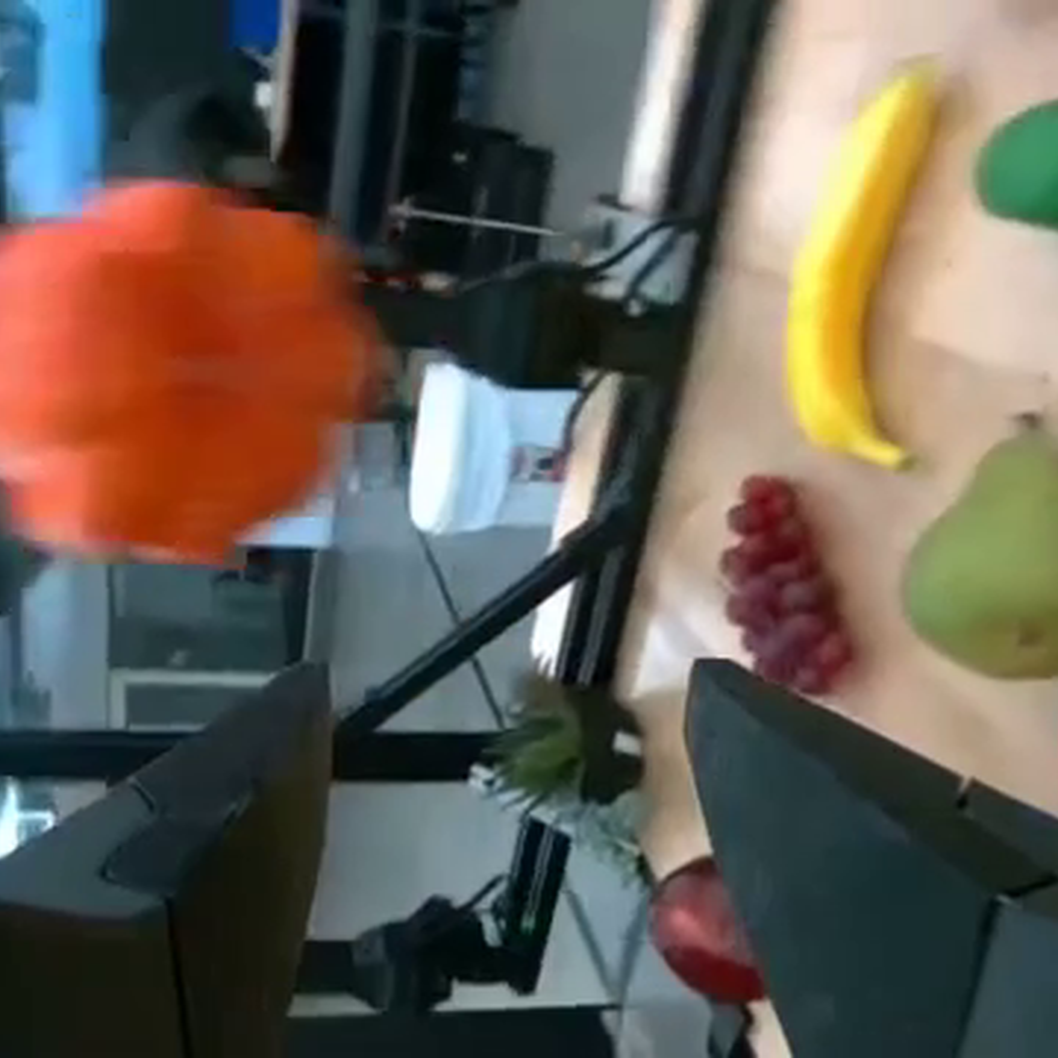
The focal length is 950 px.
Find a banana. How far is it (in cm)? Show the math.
Pixel: (853, 263)
Opposite edges: (842, 453), (872, 98)
Size in the image = √((872 − 842)² + (453 − 98)²) = 356 px
Physical size ≈ 17.4 cm
Distance = focal length × physical size ÷ size in the image = 950 × 17.4 ÷ 356 = 46.4 cm
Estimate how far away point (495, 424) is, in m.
2.383
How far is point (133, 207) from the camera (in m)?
0.171
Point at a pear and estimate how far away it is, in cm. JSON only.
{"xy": [1033, 553], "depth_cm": 32.3}
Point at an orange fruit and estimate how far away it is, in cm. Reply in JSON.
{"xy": [157, 371], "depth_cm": 16.9}
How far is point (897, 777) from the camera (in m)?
0.074
